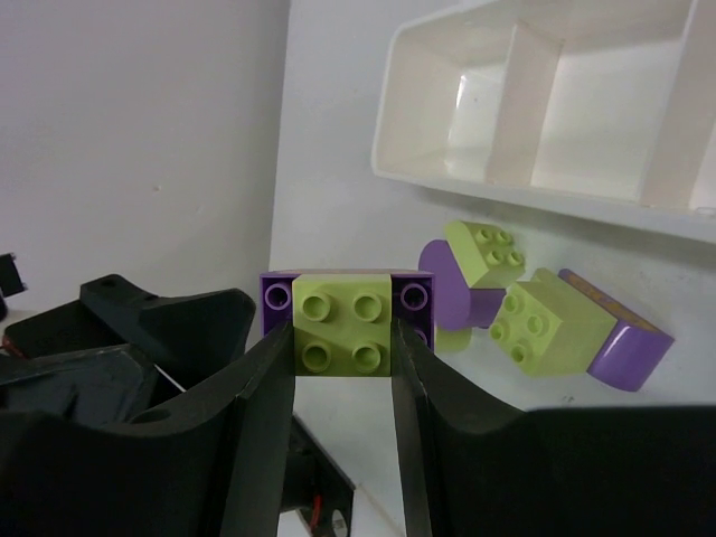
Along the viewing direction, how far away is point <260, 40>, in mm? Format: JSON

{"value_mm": 706}

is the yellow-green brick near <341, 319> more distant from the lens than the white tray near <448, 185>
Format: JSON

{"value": false}

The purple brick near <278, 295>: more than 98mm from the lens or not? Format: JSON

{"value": true}

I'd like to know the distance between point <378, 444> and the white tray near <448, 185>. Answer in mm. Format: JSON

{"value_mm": 269}

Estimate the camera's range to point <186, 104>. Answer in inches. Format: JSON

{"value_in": 26.5}

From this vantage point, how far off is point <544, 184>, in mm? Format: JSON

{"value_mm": 249}

